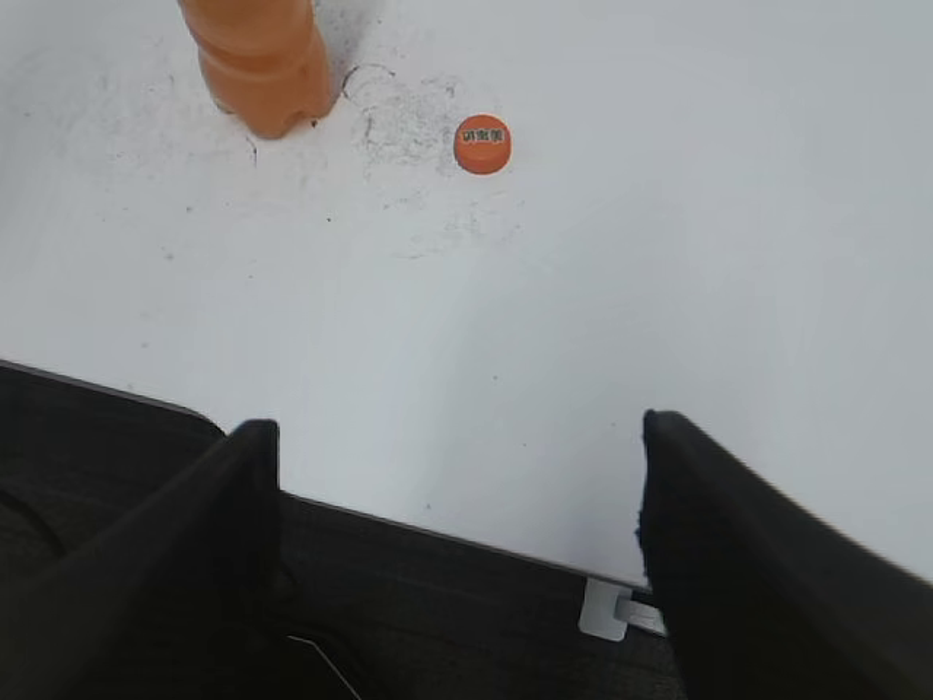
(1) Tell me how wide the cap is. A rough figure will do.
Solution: About 28mm
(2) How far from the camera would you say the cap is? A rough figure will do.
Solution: About 349mm
